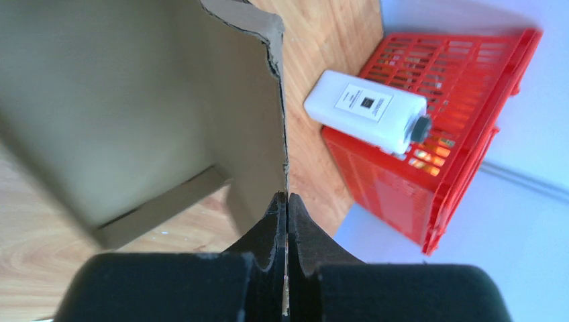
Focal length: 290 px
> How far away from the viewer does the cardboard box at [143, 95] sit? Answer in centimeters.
Around 24.6 centimeters.
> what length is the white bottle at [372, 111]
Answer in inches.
close to 6.9 inches
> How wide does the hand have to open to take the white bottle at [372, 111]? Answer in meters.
The white bottle at [372, 111]: about 0.082 meters.
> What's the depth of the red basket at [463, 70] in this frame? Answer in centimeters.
45.0 centimeters.
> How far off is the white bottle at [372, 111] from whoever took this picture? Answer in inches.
Approximately 15.5 inches.
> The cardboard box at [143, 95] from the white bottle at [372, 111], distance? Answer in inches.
Roughly 11.1 inches.
